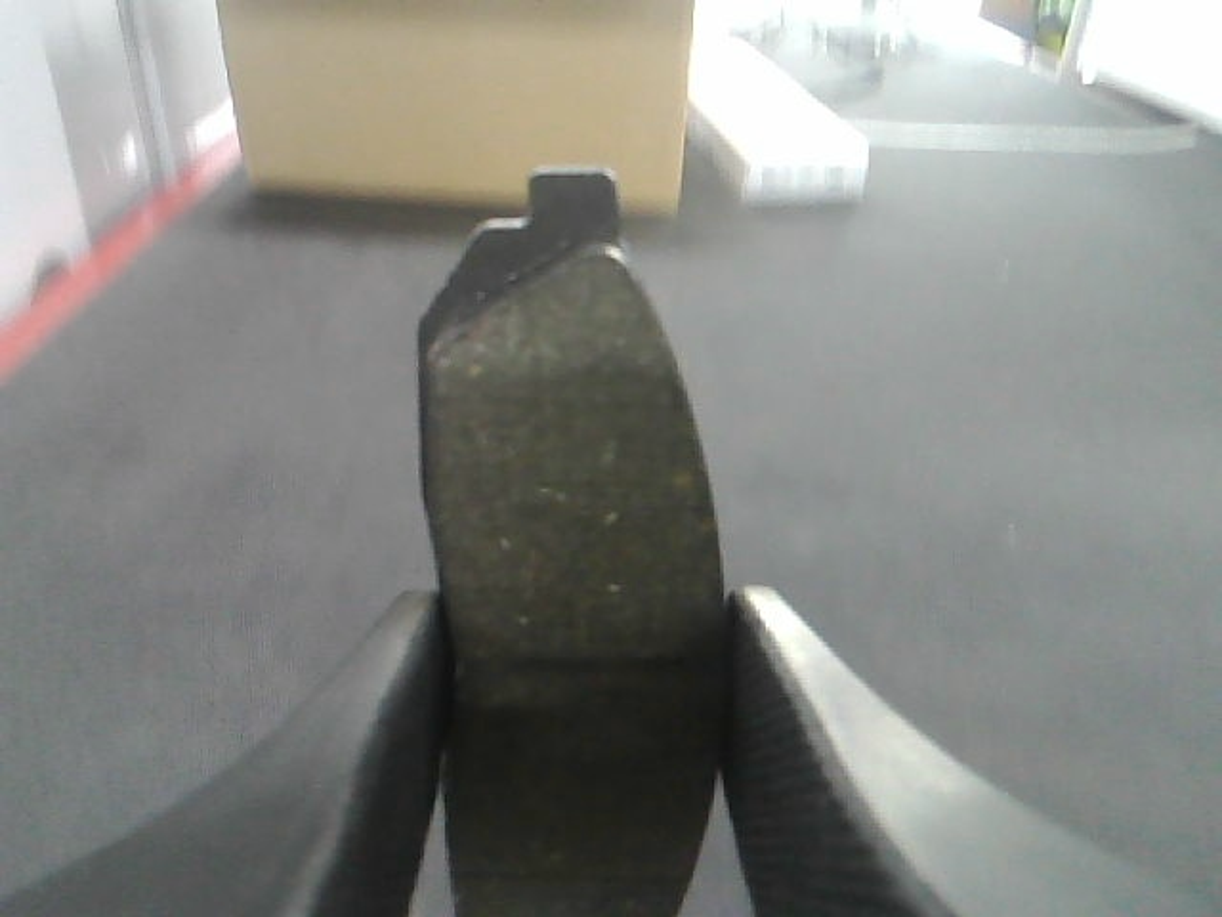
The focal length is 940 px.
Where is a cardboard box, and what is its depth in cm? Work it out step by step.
Position in the image: (422, 100)
Edge pixels: (235, 106), (684, 106)
Apparent size = 684 - 235 = 449 px
True size ~ 44.2 cm
Distance = focal length * true size / apparent size = 940 * 44.2 / 449 = 92.5 cm
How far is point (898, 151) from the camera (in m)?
1.186
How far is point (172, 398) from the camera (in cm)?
63.0
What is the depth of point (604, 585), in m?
0.115
